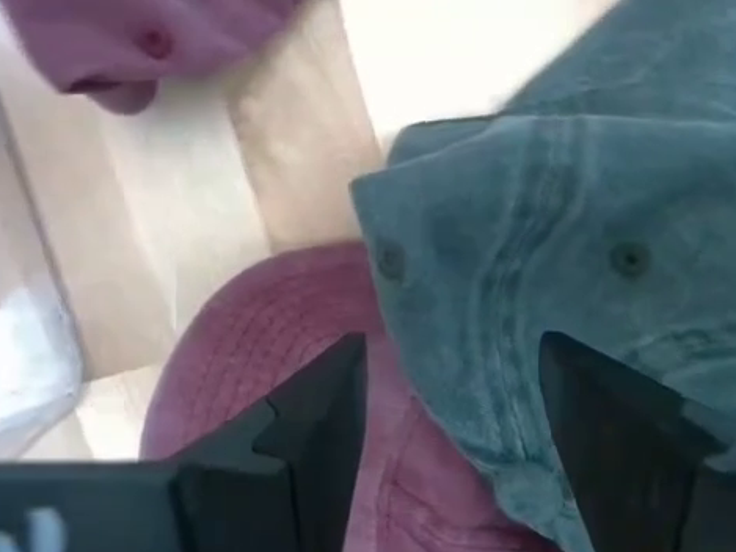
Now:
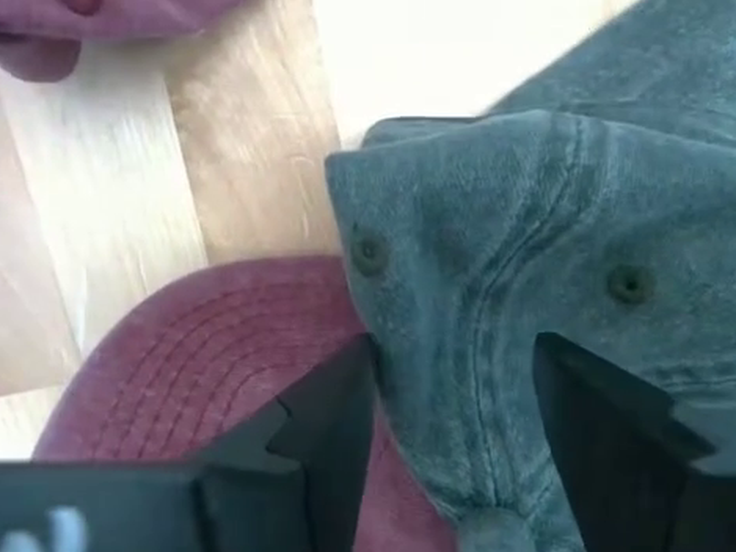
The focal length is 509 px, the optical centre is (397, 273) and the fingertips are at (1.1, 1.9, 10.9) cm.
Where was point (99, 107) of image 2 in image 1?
[174, 129]
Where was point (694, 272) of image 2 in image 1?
[687, 242]
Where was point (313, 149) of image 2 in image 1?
[353, 148]
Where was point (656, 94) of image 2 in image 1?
[659, 73]
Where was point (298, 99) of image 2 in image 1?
[337, 105]
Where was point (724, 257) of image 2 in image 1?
[713, 227]
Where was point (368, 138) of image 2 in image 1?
[395, 146]
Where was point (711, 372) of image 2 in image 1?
[721, 331]
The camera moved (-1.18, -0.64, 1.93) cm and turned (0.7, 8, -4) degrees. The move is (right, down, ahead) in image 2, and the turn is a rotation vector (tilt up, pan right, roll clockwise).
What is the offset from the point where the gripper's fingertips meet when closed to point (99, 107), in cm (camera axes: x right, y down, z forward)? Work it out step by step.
Same point in image 1: (174, 129)
Lens distortion: small
Without the rotation = (174, 129) rotated by (-0.7, -8, 4) degrees = (96, 106)
Parallax in x = 96 - 99 = -3 px, too small to triangulate
Depth ≈ 15.0 cm
Right of the camera = (x - centre x) · depth / focal length = (99 - 397) · 15.0 / 509 = -8.8 cm
Down from the camera = (y - centre y) · depth / focal length = (107 - 273) · 15.0 / 509 = -4.9 cm
Offset = (right, down, depth) - fingertips = (-8.8, -4.9, 15.0) - (1.1, 1.9, 10.9) = (-9.9, -6.8, 4.1) cm
If I closed now, would that point be between the fingertips? no
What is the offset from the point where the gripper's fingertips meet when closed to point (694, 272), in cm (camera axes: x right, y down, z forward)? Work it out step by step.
Same point in image 1: (687, 242)
Lens distortion: small
Without the rotation = (687, 242) rotated by (-0.7, -8, 4) degrees = (600, 267)
Parallax in x = 600 - 694 = -94 px
Pixels from centre = 600 - 397 = 203 px
Depth = (focal length · move right - pixels from centre · move ahead) / parallax = (509 · (-1.18) - 203 · 1.93) / (-94) = (-600.62 - 391.79) / (-94) = -992.41 / (-94) = 10.6 cm
Right of the camera = (x - centre x) · depth / focal length = (694 - 397) · 10.6 / 509 = 6.2 cm
Down from the camera = (y - centre y) · depth / focal length = (272 - 273) · 10.6 / 509 = 0.0 cm
Offset = (right, down, depth) - fingertips = (6.2, 0.0, 10.6) - (1.1, 1.9, 10.9) = (5.1, -1.9, -0.3) cm
If I closed now, would that point be between the fingertips? no
